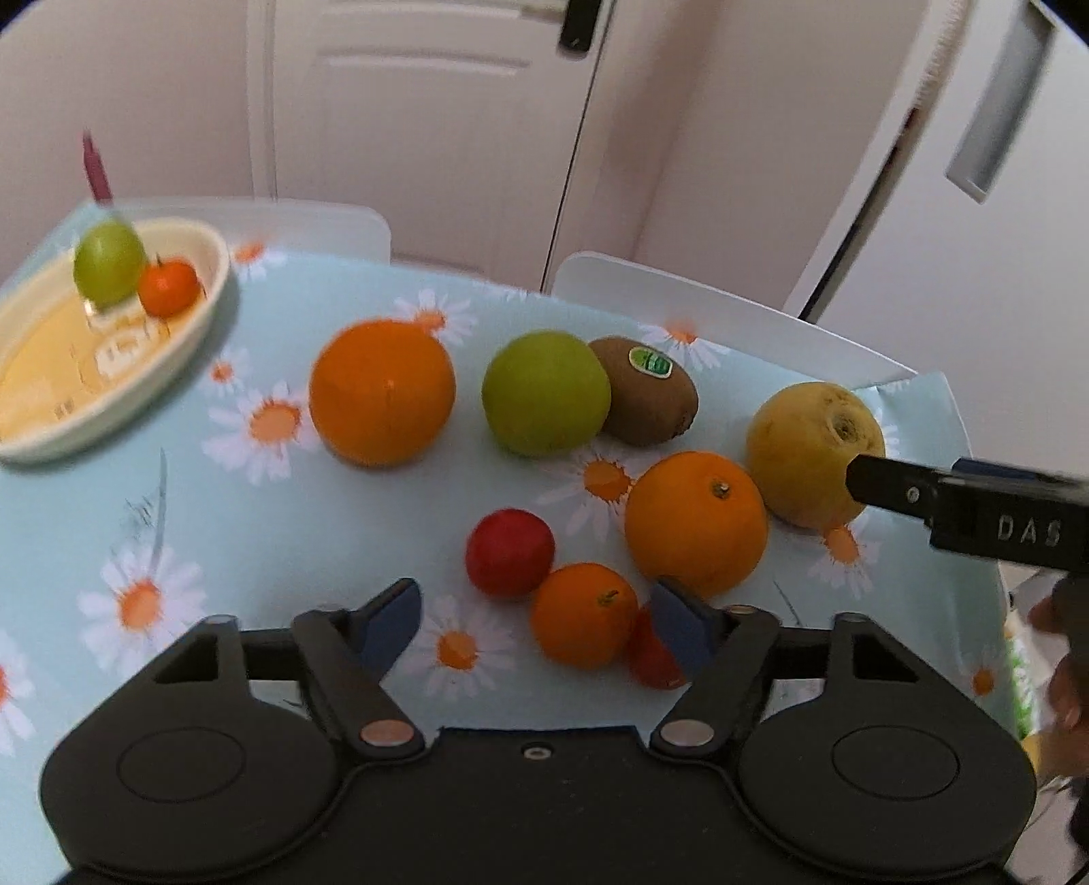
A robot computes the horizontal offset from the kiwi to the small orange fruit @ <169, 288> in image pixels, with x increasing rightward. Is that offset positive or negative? negative
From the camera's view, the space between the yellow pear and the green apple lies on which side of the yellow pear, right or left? left
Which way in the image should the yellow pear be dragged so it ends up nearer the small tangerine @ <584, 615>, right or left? left
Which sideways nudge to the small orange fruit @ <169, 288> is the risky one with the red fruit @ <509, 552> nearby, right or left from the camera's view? right
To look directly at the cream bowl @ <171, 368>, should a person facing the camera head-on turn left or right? right
